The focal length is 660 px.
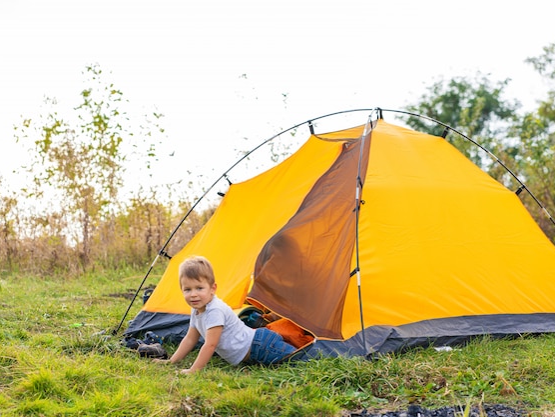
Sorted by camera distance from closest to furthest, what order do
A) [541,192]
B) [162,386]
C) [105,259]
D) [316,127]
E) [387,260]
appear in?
1. [162,386]
2. [387,260]
3. [316,127]
4. [105,259]
5. [541,192]

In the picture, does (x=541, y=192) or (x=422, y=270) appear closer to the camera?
(x=422, y=270)

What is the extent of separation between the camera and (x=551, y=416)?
302cm

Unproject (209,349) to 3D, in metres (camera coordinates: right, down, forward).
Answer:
(-0.42, 0.86, 4.04)

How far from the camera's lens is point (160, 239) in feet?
31.1

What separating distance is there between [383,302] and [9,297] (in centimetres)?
412

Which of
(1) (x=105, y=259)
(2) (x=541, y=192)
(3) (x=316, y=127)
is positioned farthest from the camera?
(2) (x=541, y=192)

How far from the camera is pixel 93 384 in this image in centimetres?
341

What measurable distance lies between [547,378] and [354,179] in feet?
5.95

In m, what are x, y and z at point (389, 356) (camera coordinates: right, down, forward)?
(0.70, 0.92, 4.17)

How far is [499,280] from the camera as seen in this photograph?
5.01m

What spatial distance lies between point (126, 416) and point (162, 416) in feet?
0.54

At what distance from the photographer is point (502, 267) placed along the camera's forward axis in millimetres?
5061

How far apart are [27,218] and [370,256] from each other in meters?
5.95

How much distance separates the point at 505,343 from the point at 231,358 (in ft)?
6.30

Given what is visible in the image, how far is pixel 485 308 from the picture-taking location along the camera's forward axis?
4.89 meters

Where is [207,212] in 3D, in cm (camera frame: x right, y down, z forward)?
(-108, 6, 1017)

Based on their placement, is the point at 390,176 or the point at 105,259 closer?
the point at 390,176

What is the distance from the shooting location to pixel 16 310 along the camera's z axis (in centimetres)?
602

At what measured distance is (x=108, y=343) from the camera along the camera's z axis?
14.5 ft

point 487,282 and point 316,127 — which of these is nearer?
point 487,282

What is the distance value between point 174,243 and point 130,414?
6.58 meters

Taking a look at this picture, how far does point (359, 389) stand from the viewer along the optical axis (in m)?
3.60
